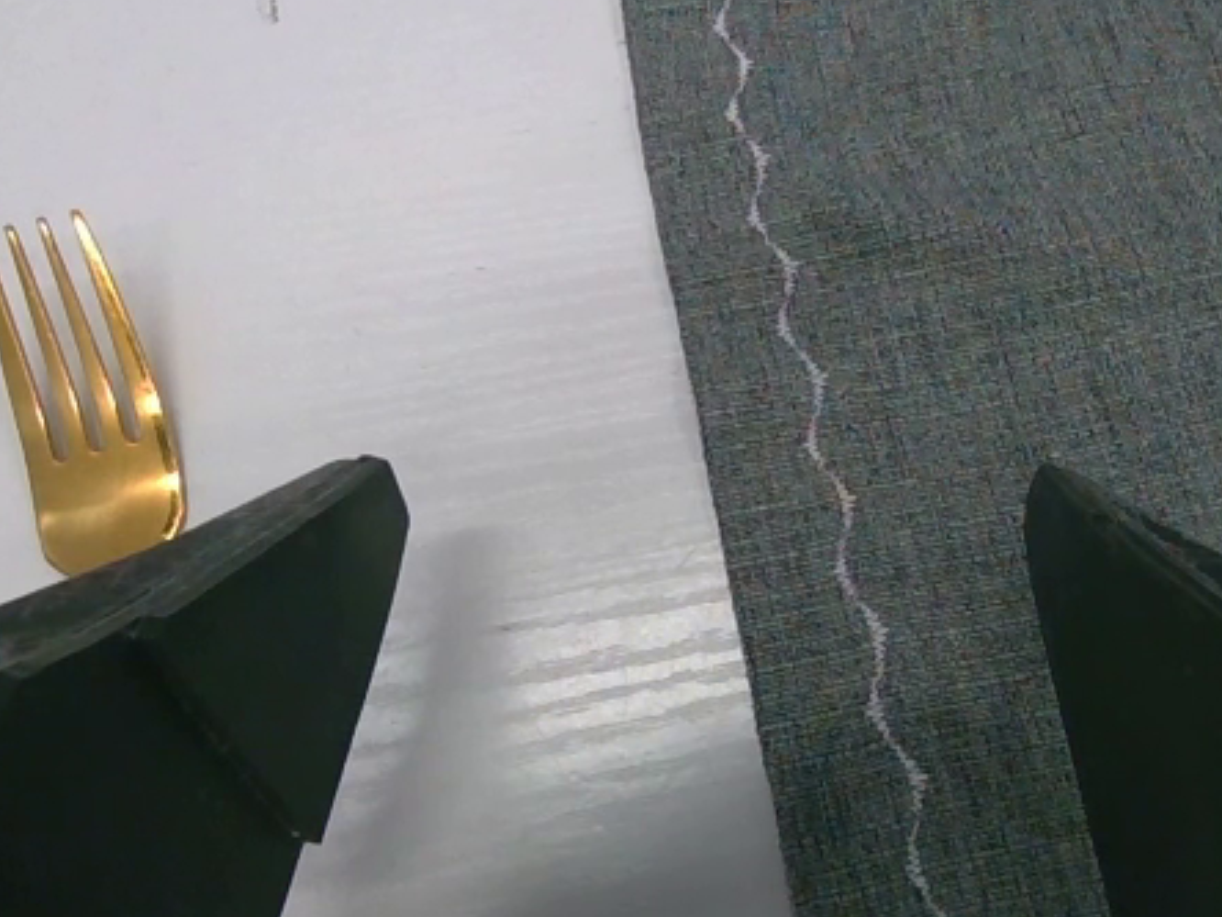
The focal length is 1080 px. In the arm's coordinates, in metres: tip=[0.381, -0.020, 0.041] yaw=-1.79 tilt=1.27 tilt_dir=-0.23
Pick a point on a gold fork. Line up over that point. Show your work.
Gold fork: pixel (108, 488)
Where the gripper would land: (710, 529)
Error right in the picture: about -0.098 m
Error up in the picture: about 0.004 m
Picture right, in the arm's axes = (cos(yaw), sin(yaw)) = (cos(-1.79), sin(-1.79)) = (-0.217, -0.976)
Picture up, in the arm's axes = (-sin(yaw), cos(yaw)) = (0.976, -0.217)
Move = error right * picture right + error up * picture up = -0.098 * (-0.217, -0.976) + 0.004 * (0.976, -0.217) = (0.025, 0.095) m
New position = tip + move = (0.381, -0.020) + (0.025, 0.095) = (0.406, 0.075) m
Distance to move = sqrt(0.025^2 + 0.095^2) = 0.098 m
Lined up before moving (within 0.02 m)? 0.098 >= 0.02, so no
